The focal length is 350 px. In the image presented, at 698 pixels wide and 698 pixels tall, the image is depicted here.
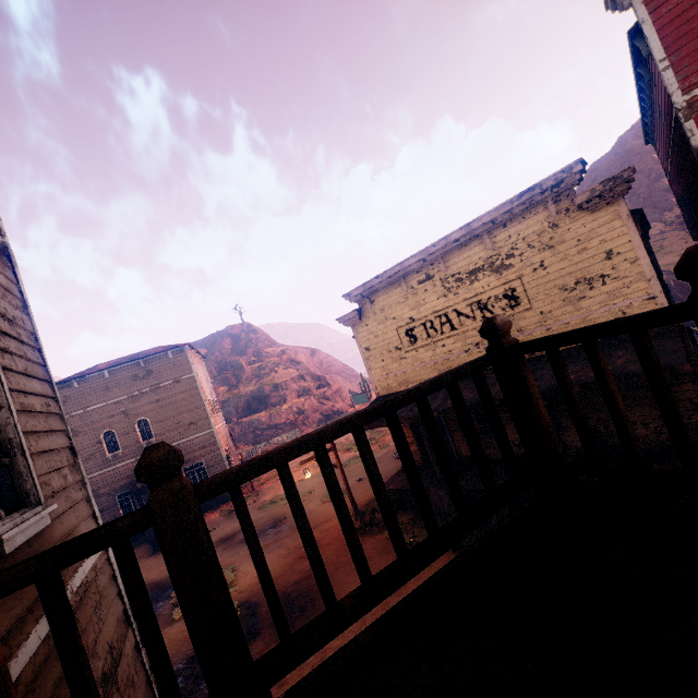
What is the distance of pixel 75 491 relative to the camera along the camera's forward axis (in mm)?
4016

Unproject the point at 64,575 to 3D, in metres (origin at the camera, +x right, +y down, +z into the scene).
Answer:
(-2.53, 2.02, 3.11)

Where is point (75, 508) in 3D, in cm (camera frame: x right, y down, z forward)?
(-302, 177, 386)

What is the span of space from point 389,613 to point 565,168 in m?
11.0

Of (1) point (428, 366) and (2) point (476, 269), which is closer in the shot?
(2) point (476, 269)

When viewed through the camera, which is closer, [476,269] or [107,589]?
[107,589]

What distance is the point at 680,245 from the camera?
97.7 ft

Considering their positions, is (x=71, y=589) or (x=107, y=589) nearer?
(x=71, y=589)

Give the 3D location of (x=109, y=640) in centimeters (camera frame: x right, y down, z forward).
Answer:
(-242, 295, 353)

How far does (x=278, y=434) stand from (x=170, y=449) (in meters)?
41.4

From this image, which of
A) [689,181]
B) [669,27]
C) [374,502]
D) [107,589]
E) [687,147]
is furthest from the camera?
[374,502]

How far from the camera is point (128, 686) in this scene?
3.62 m

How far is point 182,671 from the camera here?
30.1 ft

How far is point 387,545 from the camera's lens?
37.8 feet

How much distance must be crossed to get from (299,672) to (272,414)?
36.0m

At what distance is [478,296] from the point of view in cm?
1167

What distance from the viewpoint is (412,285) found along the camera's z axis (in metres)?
13.2

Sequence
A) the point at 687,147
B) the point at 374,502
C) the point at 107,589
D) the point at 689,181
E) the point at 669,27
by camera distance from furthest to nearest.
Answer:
the point at 374,502
the point at 689,181
the point at 687,147
the point at 669,27
the point at 107,589

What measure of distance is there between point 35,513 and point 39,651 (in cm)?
98

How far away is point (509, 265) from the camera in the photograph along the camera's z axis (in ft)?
35.5

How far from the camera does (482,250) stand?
11258 mm

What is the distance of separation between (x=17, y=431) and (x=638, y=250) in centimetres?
1211

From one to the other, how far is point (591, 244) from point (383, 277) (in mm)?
6684
